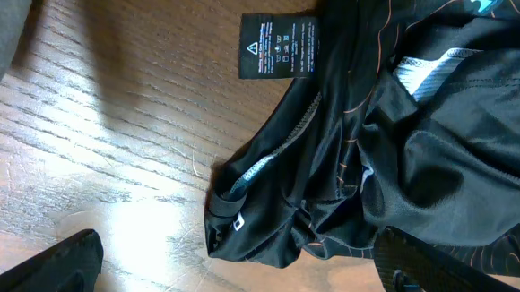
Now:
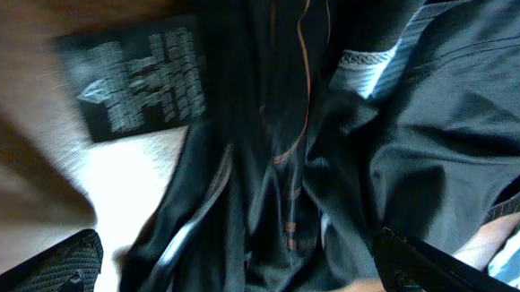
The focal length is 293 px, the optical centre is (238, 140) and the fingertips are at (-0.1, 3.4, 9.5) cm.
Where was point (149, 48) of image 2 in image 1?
[289, 31]
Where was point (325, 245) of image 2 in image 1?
[362, 192]
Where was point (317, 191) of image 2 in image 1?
[366, 148]
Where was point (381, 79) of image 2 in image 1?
[424, 86]
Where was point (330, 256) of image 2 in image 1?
[364, 202]
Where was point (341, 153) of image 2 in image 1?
[387, 127]
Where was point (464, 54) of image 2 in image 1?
[487, 84]
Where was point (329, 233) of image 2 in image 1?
[367, 183]
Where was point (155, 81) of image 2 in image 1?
[287, 49]
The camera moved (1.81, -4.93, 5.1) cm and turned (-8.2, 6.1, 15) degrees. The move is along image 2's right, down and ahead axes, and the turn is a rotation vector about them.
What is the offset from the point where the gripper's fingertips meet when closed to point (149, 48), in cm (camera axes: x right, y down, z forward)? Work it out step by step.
Match in image 1: (289, 31)
Lens distortion: small
Corrected for the turn = (289, 31) rotated by (8.2, -6.1, -15) degrees = (223, -24)
Shift in x = 223 - 149 = 74 px
Pixels from centre = 223 - 238 = -15 px
Depth = (focal length * move right - pixels from centre * move ahead) / shift = (293 * 1.81 - (-15) * 5.1) / 74 = (530.33 - (-76.5)) / 74 = 606.83 / 74 = 8.2 cm
Right of the camera = (x - centre x) * depth / focal length = (149 - 238) * 8.2 / 293 = -2.5 cm
Down from the camera = (y - centre y) * depth / focal length = (48 - 140) * 8.2 / 293 = -2.6 cm
From the fingertips = (right, down, depth) - fingertips = (-2.5, -2.6, 8.2) - (-0.1, 3.4, 9.5) = (-2.4, -6.0, -1.3) cm
Between the fingers? no
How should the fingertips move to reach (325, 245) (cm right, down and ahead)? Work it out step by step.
Match in image 1: (362, 192)
Lens distortion: small
Corrected for the turn = (362, 192) rotated by (8.2, -6.1, -15) degrees = (330, 121)
Shift in y = 121 - 245 = -124 px
Pixels from centre = 121 - 140 = -19 px
Depth = (focal length * move down - pixels from centre * move ahead) / shift = (293 * (-4.93) - (-19) * 5.1) / (-124) = (-1444.49 - (-96.9)) / (-124) = -1347.59 / (-124) = 10.9 cm
Right of the camera = (x - centre x) * depth / focal length = (325 - 238) * 10.9 / 293 = 3.2 cm
Down from the camera = (y - centre y) * depth / focal length = (245 - 140) * 10.9 / 293 = 3.9 cm
From the fingertips = (right, down, depth) - fingertips = (3.2, 3.9, 10.9) - (-0.1, 3.4, 9.5) = (3.3, 0.5, 1.4) cm
Between the fingers? maybe
